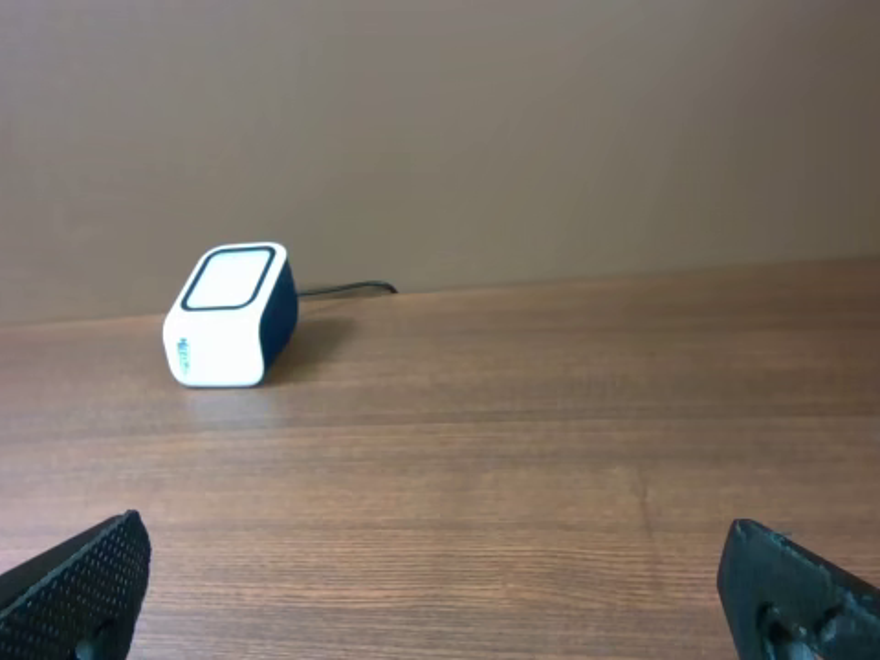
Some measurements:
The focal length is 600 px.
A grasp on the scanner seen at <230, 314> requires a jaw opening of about 10.8 centimeters.
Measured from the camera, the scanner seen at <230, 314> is 48.5 centimeters away.
